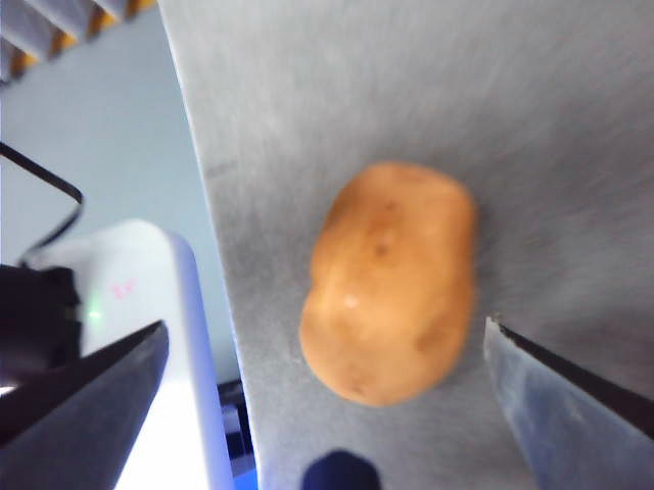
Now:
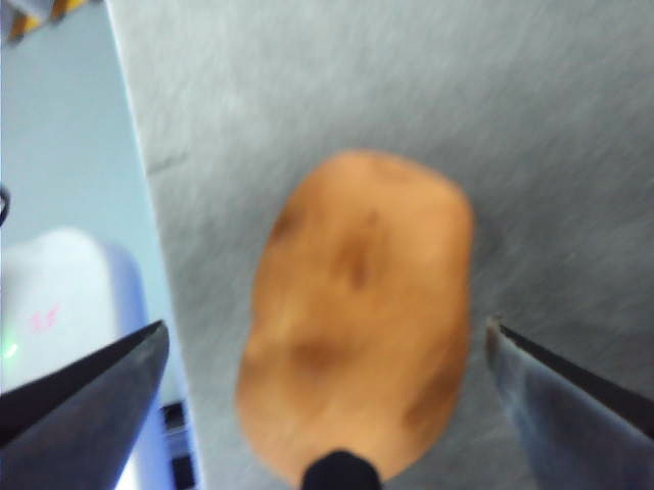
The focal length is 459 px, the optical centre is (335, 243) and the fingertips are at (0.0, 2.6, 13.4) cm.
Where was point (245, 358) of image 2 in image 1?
[304, 309]
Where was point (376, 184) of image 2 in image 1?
[397, 184]
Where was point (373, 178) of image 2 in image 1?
[395, 180]
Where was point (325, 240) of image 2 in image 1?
[358, 224]
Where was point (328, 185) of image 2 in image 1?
[363, 186]
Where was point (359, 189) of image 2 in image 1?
[384, 188]
